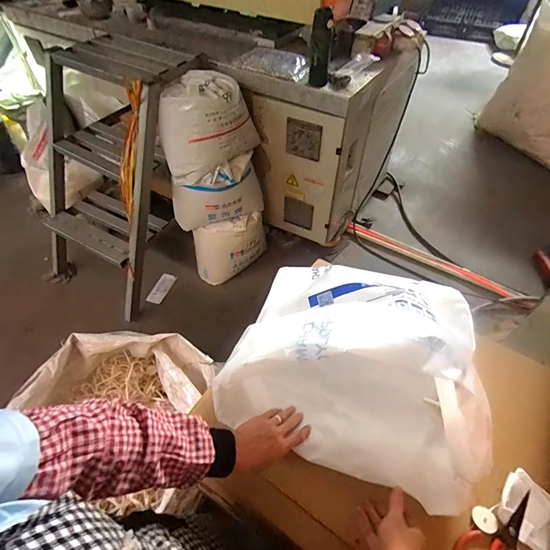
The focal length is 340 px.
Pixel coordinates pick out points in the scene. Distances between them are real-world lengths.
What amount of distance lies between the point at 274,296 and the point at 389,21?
37.39 inches

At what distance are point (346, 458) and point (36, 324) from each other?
1.670 meters

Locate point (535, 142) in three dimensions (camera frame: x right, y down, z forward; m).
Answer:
(1.415, -0.717, 1.873)

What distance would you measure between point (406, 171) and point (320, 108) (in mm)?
1138

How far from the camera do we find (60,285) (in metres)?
1.660

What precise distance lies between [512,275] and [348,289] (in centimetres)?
187.2

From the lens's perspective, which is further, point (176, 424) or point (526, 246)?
point (526, 246)

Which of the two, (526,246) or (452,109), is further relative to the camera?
(452,109)

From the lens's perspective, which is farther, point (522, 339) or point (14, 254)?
point (14, 254)

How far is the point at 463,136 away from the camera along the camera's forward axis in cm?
241.0

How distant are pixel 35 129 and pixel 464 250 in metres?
2.245

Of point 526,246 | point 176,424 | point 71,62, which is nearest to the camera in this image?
point 176,424

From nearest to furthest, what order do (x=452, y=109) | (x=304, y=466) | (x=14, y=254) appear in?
(x=304, y=466) < (x=14, y=254) < (x=452, y=109)

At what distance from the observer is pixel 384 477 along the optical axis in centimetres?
58.6

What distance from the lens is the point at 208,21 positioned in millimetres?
1111

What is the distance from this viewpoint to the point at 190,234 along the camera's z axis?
1.627 m

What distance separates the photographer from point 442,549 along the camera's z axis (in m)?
0.529

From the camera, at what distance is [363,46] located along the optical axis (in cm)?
110.1

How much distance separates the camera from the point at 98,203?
159.5 centimetres

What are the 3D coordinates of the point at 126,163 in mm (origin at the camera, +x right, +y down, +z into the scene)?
(-515, -386, 1198)

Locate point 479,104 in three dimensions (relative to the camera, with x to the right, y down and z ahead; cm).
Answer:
(135.8, -112.9, 228.8)

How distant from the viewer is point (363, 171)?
1.598 m

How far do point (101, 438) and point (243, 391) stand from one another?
1.099 ft
